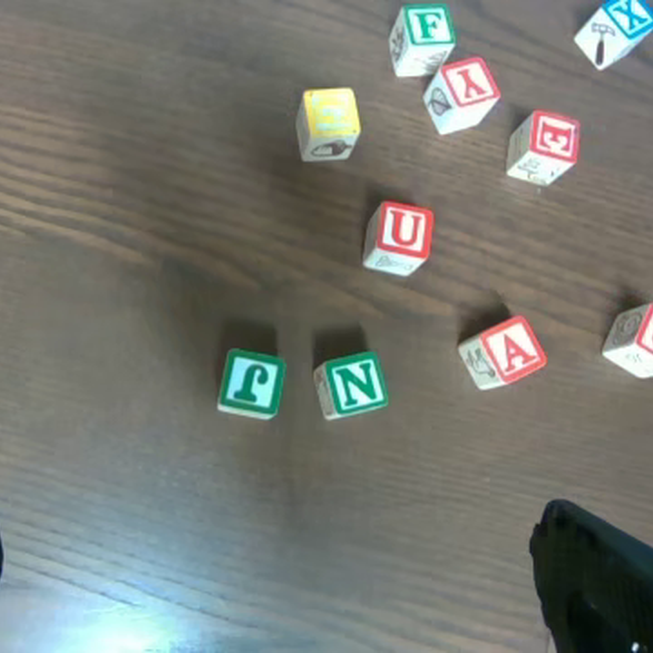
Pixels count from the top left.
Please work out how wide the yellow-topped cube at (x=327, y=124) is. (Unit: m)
0.036
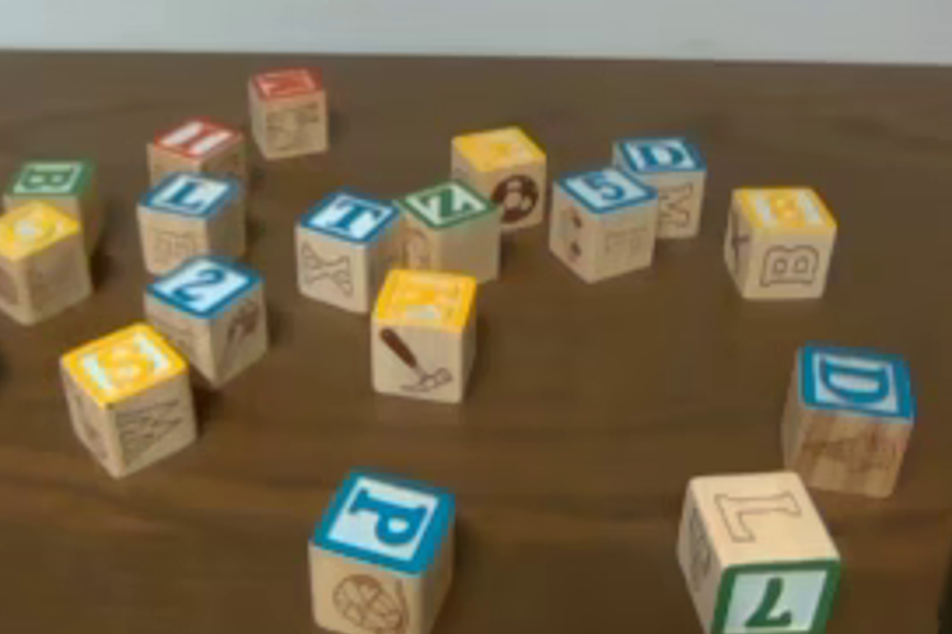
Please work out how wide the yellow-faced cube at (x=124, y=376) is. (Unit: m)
0.038
